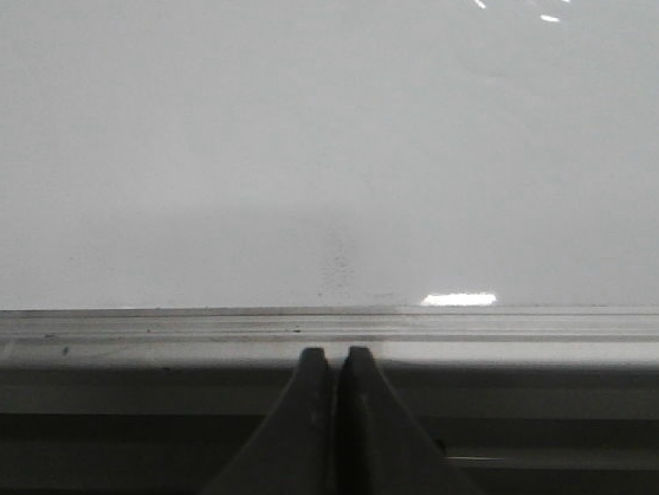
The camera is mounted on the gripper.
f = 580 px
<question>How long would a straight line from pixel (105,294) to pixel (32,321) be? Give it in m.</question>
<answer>0.025 m</answer>
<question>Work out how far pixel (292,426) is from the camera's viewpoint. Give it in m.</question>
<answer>0.084 m</answer>
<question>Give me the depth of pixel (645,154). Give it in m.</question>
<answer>0.180 m</answer>
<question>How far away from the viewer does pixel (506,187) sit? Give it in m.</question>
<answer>0.183 m</answer>
